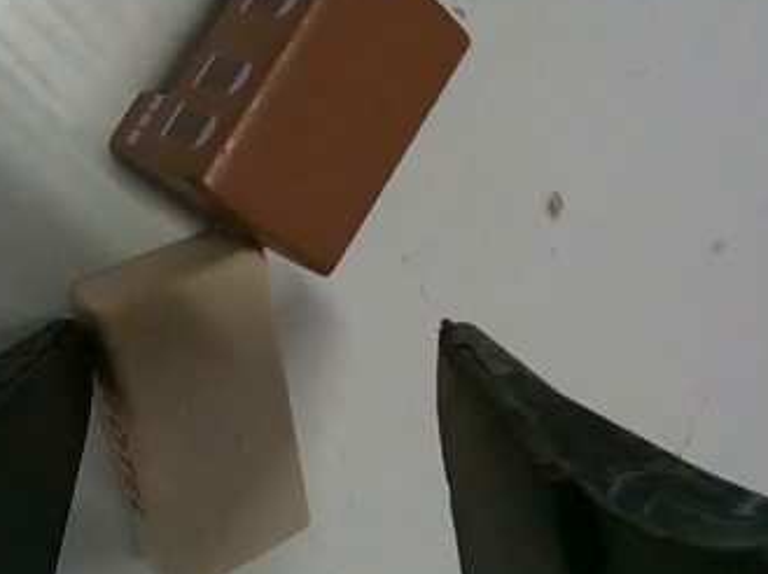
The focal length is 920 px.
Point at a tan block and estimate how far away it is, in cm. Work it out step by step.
Location: (197, 416)
Opposite edges: (110, 439), (286, 392)
Size in the image = √((286 - 110)² + (439 - 392)²) = 182 px
Physical size ≈ 3.1 cm
Distance = focal length × physical size / size in the image = 920 × 3.1 / 182 = 15.7 cm
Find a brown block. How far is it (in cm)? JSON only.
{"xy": [297, 92], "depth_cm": 12.8}
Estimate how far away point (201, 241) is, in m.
0.153
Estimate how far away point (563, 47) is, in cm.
19.7
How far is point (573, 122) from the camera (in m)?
0.205
